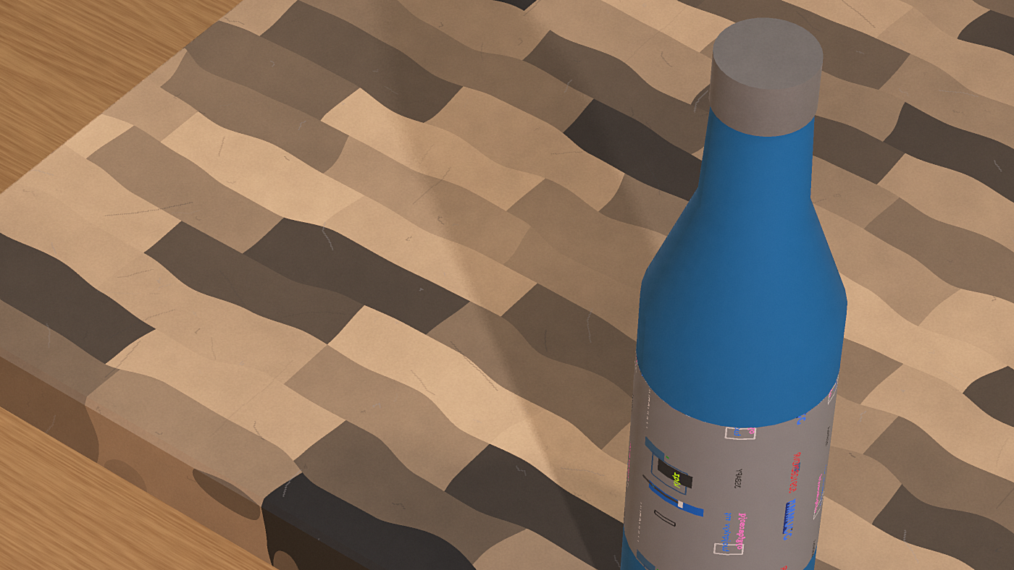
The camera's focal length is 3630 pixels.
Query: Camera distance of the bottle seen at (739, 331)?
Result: Around 1022 millimeters.
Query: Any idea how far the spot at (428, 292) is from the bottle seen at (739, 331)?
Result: Around 241 millimeters, point to point.
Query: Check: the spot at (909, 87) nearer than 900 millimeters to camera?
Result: No
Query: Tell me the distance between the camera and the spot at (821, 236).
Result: Approximately 1028 millimeters.
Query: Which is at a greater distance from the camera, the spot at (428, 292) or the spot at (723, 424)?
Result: The farther one is the spot at (428, 292).
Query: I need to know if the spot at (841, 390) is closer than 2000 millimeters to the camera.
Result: Yes
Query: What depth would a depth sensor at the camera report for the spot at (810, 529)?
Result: Depth: 1093 millimeters.
